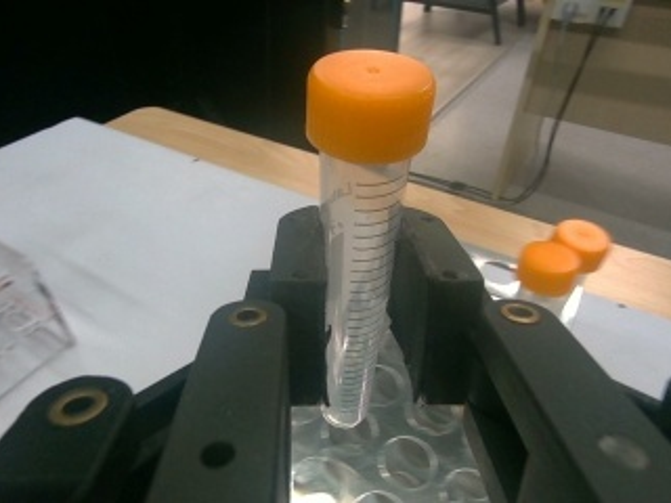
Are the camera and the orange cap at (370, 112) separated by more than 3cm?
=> yes
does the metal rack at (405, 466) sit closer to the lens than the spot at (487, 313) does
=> no
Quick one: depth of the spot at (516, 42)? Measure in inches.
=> Depth: 121.9in.
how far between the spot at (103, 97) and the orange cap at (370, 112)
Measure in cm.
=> Roughly 140.0cm in a straight line.
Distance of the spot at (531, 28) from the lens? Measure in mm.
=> Estimated at 3367mm.
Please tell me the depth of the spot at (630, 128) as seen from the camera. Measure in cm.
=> Its depth is about 125.1cm.
